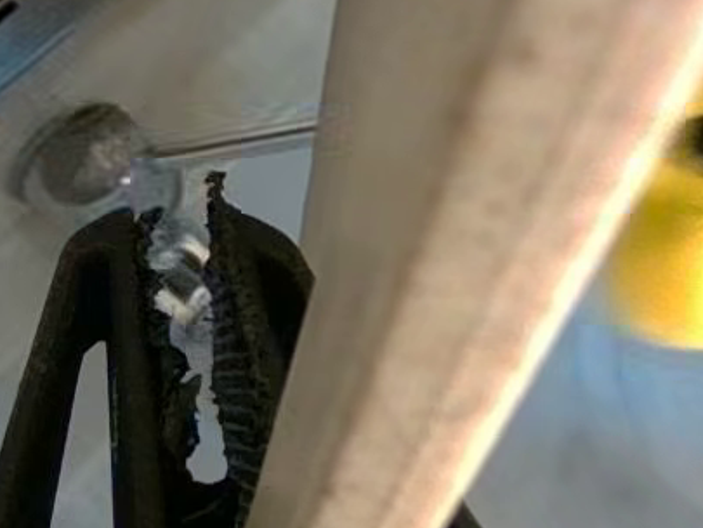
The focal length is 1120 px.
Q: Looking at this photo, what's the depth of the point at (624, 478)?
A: Roughly 55.1 cm.
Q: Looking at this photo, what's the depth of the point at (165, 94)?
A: Roughly 55.9 cm.
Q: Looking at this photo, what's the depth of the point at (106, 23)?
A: Roughly 48.2 cm.
